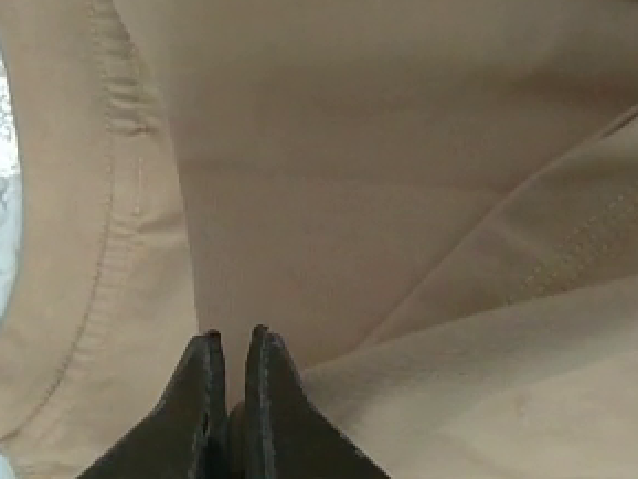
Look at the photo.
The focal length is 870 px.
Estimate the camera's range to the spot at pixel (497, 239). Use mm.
234mm
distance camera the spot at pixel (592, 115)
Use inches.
8.5in
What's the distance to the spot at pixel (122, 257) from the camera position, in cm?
22.4cm
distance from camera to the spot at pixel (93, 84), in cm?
19.8cm
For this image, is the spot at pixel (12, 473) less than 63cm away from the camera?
Yes
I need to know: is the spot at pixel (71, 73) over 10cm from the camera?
Yes
